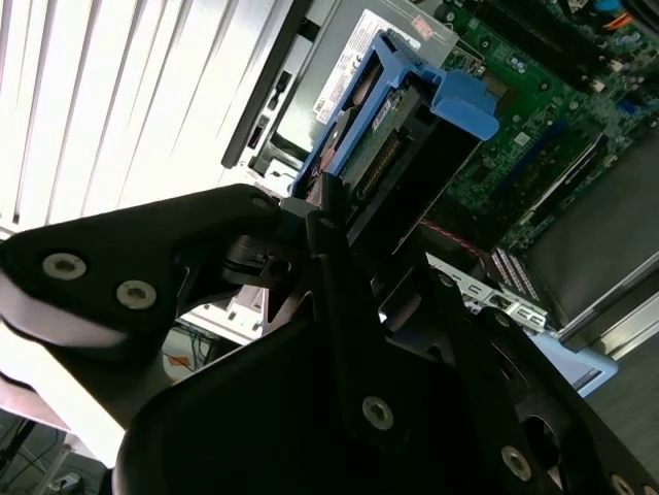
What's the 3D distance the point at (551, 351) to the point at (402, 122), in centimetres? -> Roughly 56.3 centimetres.
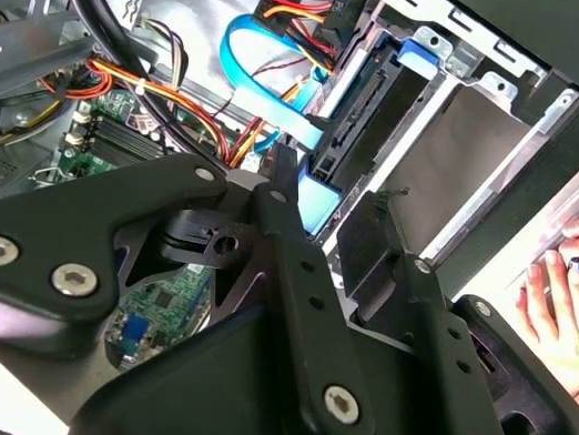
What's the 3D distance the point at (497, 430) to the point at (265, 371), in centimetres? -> Roughly 4.2 centimetres.
